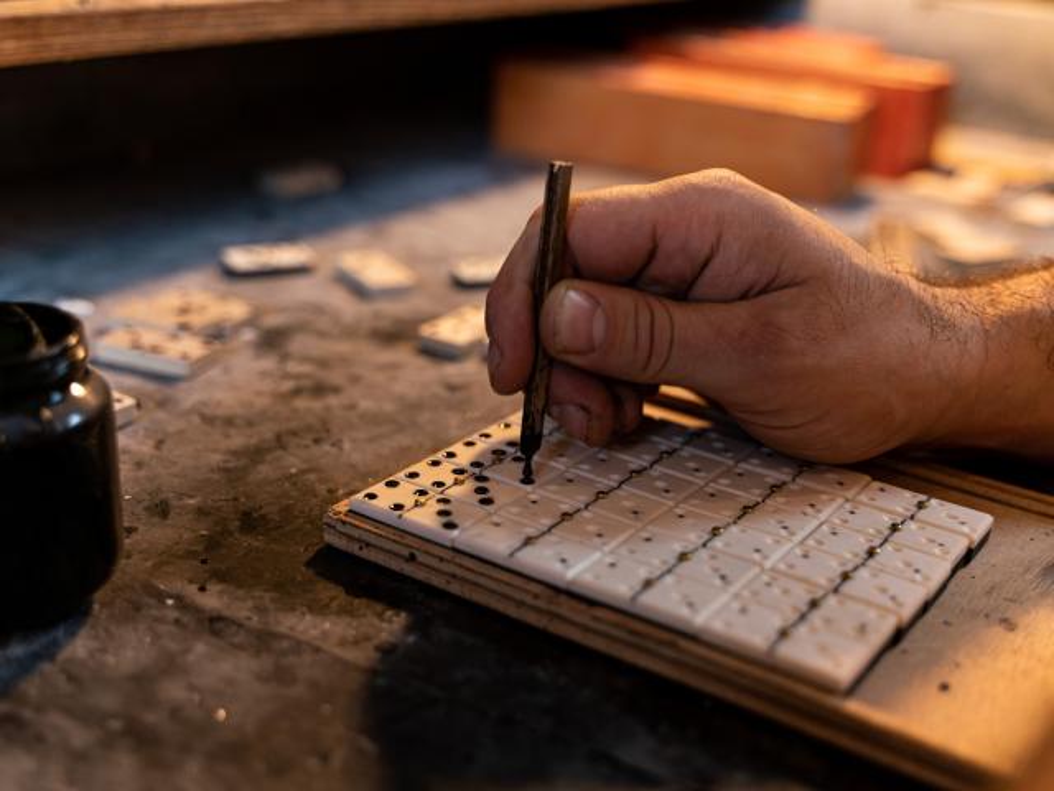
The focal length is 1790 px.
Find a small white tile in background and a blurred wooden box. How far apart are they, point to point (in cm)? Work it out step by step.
Small white tile in background: pixel (153, 351), depth ≈ 66.4 cm
Blurred wooden box: pixel (685, 121), depth ≈ 102.2 cm
Difference in the image plane ≈ 26.8 cm
Depth difference = 102.2 - 66.4 = 35.8 cm
Straight-line distance = √(difference in the image plane² + depth difference²) = √(26.8² + 35.8²) = 44.7 cm
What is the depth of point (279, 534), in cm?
54.8
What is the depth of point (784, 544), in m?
0.522
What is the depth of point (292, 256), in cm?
79.7
